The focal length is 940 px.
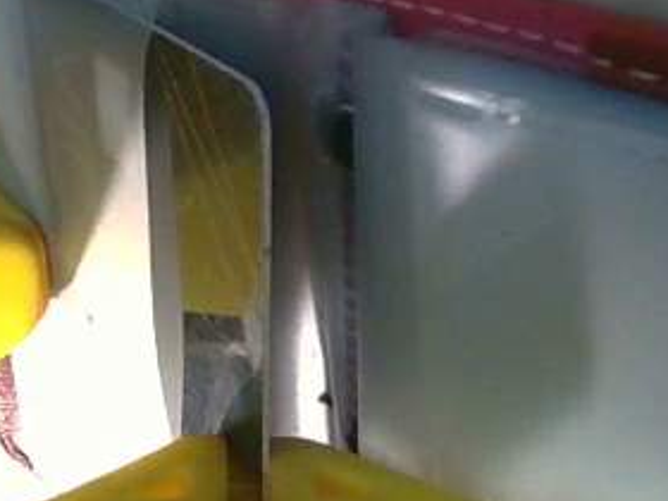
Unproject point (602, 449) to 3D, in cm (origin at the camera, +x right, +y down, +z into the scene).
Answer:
(2.1, 1.5, 7.8)

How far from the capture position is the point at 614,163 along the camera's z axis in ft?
0.216

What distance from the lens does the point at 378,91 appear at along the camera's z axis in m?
0.077

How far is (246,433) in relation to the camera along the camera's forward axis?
9.6cm

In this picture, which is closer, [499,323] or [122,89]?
[499,323]

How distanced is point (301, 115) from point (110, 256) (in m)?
0.045

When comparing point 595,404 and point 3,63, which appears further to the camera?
point 3,63

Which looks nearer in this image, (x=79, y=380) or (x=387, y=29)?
(x=387, y=29)

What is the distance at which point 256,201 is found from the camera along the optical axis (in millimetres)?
88

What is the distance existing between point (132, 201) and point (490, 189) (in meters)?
0.050

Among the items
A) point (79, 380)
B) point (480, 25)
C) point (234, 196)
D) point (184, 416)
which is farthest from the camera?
point (79, 380)

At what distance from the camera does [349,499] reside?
8.0 centimetres

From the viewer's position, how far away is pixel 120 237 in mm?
115

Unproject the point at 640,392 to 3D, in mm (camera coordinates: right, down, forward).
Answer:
(22, 10, 73)

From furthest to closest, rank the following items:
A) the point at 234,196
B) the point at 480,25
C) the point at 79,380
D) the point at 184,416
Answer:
the point at 79,380 > the point at 184,416 > the point at 234,196 > the point at 480,25

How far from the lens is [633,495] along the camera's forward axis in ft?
0.257

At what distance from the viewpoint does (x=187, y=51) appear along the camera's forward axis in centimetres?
8.9

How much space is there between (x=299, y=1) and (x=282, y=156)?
1.5cm

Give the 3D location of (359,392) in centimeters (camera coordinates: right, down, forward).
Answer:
(0.2, 1.4, 9.6)

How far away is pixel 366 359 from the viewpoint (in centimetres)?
9.3

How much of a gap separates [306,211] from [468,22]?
26 millimetres

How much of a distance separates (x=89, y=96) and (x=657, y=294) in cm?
6.8
